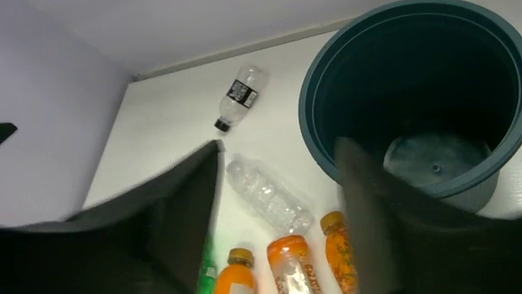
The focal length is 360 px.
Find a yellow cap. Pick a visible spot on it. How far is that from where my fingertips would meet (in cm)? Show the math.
Where the fingertips would meet: pixel (279, 146), depth ~ 14.9 cm
Yellow cap: pixel (238, 255), depth ~ 57.2 cm
Forward = object depth - fingertip depth = 57.2 - 14.9 = 42.3 cm
Right of the fingertips ~ -8.0 cm
Down from the fingertips ~ 23.0 cm
Distance = sqrt(forward**2 + right**2 + down**2) = sqrt(42.3**2 + (-8.0)**2 + 23.0**2) = 48.8 cm
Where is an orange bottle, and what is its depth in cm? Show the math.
Pixel: (234, 292)
Edges: (216, 280), (256, 284)
Size in the image = sqrt((256 - 216)**2 + (284 - 280)**2) = 40 px
Physical size ~ 6.1 cm
Depth = focal length * physical size / size in the image = 360 * 6.1 / 40 = 54.9 cm
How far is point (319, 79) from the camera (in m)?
0.419
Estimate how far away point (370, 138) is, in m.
0.524
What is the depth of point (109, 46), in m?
0.984
